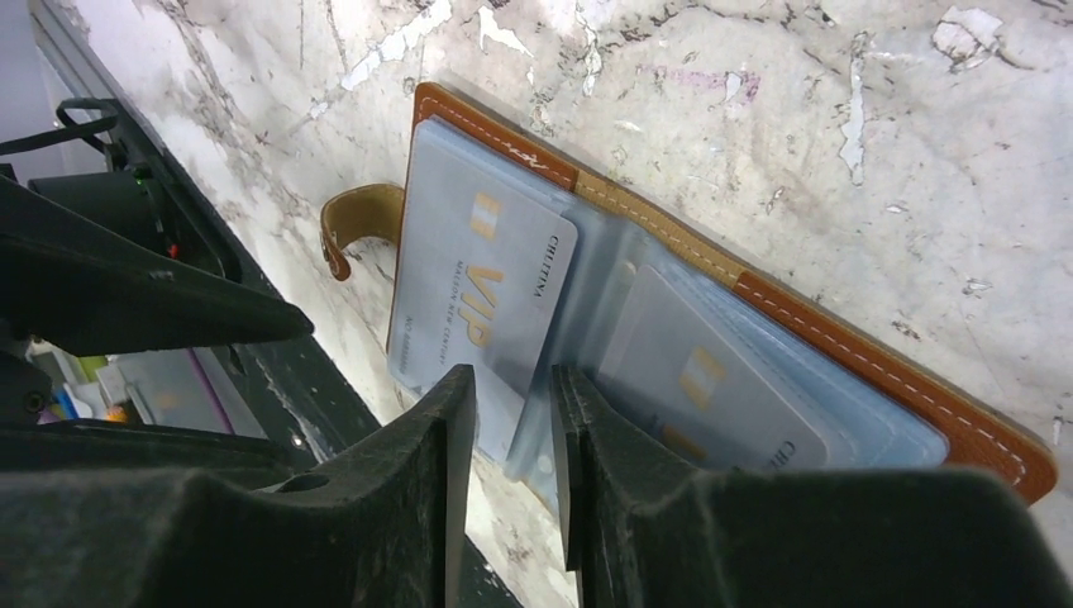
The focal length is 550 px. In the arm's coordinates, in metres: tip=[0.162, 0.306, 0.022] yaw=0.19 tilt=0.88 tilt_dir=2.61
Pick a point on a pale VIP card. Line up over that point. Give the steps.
Pale VIP card: at (486, 252)
Spot straight below the gripper: (521, 372)
Error right in the image ≈ -0.010 m
Error up in the image ≈ 0.032 m
Image right, in the arm's axes = (cos(yaw), sin(yaw)) = (cos(0.19), sin(0.19)) = (0.982, 0.189)
Image up, in the arm's axes = (-sin(yaw), cos(yaw)) = (-0.189, 0.982)
Move = error right × image right + error up × image up = -0.010 × (0.982, 0.189) + 0.032 × (-0.189, 0.982) = (-0.016, 0.030) m
New position = tip + move = (0.162, 0.306) + (-0.016, 0.030) = (0.146, 0.336) m
Distance to move = √((-0.016)² + 0.030²) = 0.034 m
Already lined up (within 0.02 m)? 0.034 ≥ 0.02, so no
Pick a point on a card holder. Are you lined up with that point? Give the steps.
Card holder: at (833, 392)
Spot straight below the gripper: (521, 372)
Error right in the image ≈ 0.076 m
Error up in the image ≈ 0.020 m (as if seen from straight overhead; perspective puts the point's pixel below the landing spot)
Image right, in the arm's axes = (cos(yaw), sin(yaw)) = (cos(0.19), sin(0.19)) = (0.982, 0.189)
Image up, in the arm's axes = (-sin(yaw), cos(yaw)) = (-0.189, 0.982)
Move = error right × image right + error up × image up = 0.076 × (0.982, 0.189) + 0.020 × (-0.189, 0.982) = (0.071, 0.034) m
New position = tip + move = (0.162, 0.306) + (0.071, 0.034) = (0.233, 0.340) m
Distance to move = √(0.071² + 0.034²) = 0.079 m
Lined up (within 0.02 m)? 0.079 ≥ 0.02, so no
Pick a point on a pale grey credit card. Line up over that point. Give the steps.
Pale grey credit card: at (683, 376)
Spot straight below the gripper: (521, 372)
Error right in the image ≈ 0.047 m
Error up in the image ≈ 0.013 m
Image right, in the arm's axes = (cos(yaw), sin(yaw)) = (cos(0.19), sin(0.19)) = (0.982, 0.189)
Image up, in the arm's axes = (-sin(yaw), cos(yaw)) = (-0.189, 0.982)
Move = error right × image right + error up × image up = 0.047 × (0.982, 0.189) + 0.013 × (-0.189, 0.982) = (0.044, 0.022) m
New position = tip + move = (0.162, 0.306) + (0.044, 0.022) = (0.206, 0.328) m
Distance to move = √(0.044² + 0.022²) = 0.049 m
Already lined up (within 0.02 m)? 0.049 ≥ 0.02, so no
